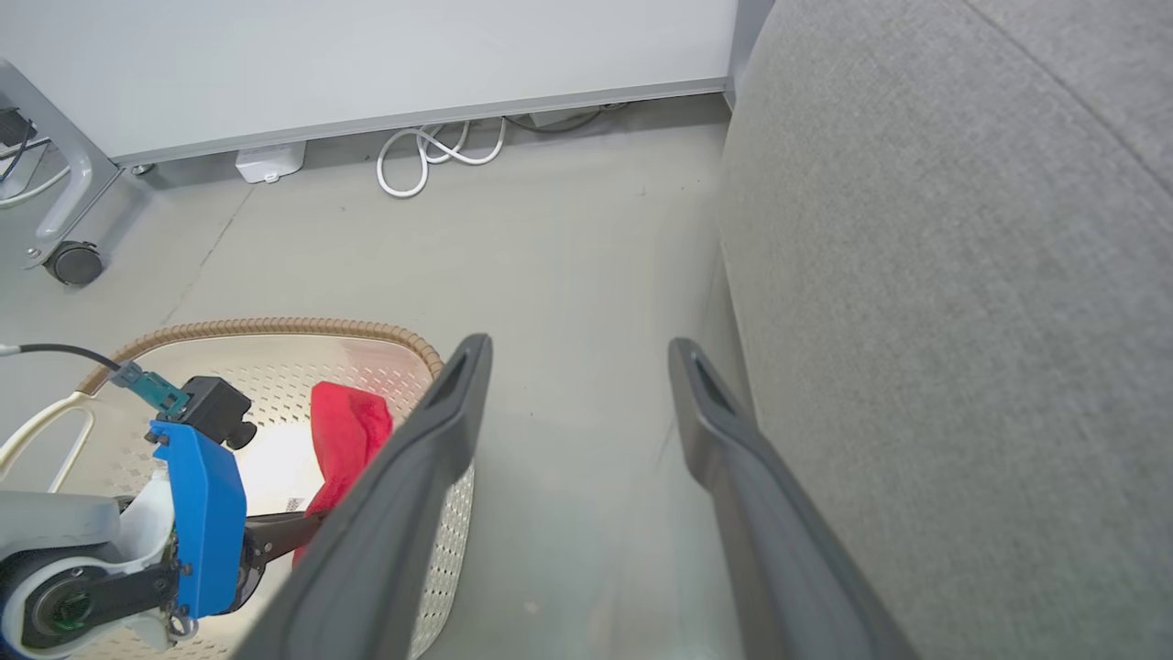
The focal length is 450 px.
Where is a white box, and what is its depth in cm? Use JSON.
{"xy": [268, 163], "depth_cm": 67.9}
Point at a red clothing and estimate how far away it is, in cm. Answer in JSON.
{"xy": [344, 432], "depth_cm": 33.6}
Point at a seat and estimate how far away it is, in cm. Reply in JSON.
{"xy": [962, 274], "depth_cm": 12.6}
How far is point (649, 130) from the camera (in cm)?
66.7
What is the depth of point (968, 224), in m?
0.127
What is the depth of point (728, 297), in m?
0.493
